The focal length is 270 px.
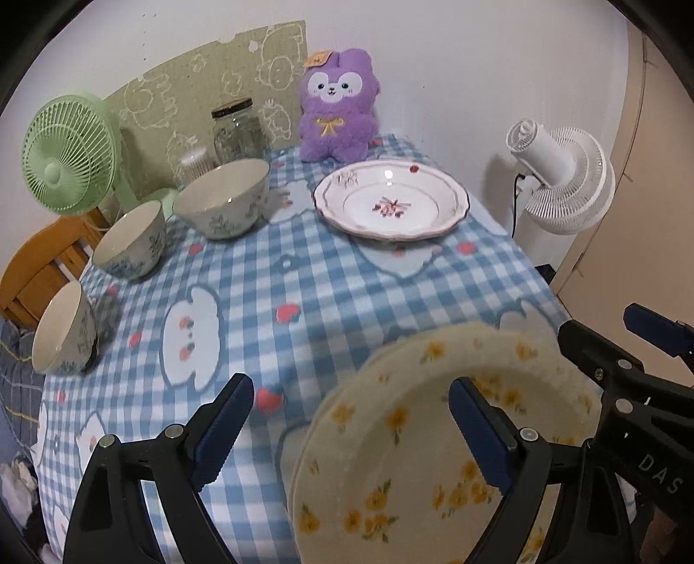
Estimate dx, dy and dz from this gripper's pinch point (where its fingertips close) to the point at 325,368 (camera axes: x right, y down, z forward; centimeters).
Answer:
(-1.8, 1.4, 6.7)

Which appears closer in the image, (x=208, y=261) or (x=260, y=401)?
(x=260, y=401)

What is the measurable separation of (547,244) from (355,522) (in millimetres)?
1263

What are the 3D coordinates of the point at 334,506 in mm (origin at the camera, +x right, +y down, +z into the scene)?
(-8, 104, 108)

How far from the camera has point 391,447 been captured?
0.137 m

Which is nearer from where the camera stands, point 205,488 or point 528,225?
point 205,488

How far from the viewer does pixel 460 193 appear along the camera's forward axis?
276 mm

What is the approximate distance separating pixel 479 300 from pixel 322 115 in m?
0.358

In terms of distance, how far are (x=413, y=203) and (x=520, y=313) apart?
18.3 cm

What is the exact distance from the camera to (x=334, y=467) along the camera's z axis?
0.119 meters

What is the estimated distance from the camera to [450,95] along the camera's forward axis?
0.421 meters

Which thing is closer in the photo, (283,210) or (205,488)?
(205,488)

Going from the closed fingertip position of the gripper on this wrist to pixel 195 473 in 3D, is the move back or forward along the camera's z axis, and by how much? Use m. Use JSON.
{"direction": "back", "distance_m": 0.075}

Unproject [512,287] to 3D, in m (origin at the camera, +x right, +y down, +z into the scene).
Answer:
(0.158, -0.015, 0.226)

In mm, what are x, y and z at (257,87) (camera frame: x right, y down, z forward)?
(-170, -398, 350)

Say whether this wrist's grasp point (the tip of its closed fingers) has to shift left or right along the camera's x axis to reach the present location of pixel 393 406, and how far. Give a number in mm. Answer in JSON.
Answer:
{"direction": "right", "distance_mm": 25}

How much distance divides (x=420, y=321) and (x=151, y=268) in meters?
0.331

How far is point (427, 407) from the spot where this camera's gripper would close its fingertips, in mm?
57

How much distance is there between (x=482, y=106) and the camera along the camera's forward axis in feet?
1.453

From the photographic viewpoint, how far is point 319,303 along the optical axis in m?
0.233

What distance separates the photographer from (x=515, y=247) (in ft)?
0.846

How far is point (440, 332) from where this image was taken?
0.535 feet

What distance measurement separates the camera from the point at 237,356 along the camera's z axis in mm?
209

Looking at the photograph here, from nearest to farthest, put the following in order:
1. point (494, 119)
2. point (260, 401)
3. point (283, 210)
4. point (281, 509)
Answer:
1. point (281, 509)
2. point (260, 401)
3. point (283, 210)
4. point (494, 119)

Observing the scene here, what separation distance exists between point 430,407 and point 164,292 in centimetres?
30.4

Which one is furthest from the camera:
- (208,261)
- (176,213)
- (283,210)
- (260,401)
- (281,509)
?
(283,210)

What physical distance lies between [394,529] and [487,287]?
0.215 m
